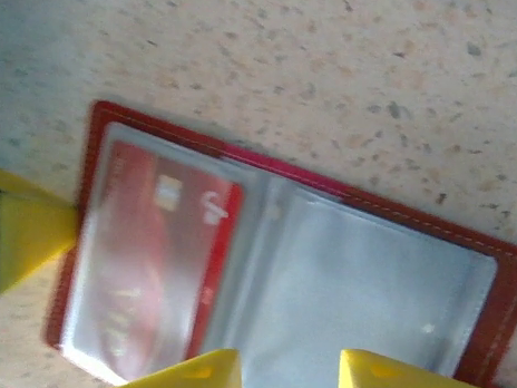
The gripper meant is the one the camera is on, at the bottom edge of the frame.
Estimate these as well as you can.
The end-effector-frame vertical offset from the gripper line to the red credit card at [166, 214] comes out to 0.2 inches up.
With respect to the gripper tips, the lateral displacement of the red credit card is 1.6 inches to the left.
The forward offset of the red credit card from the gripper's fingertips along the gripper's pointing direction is 2.5 inches.
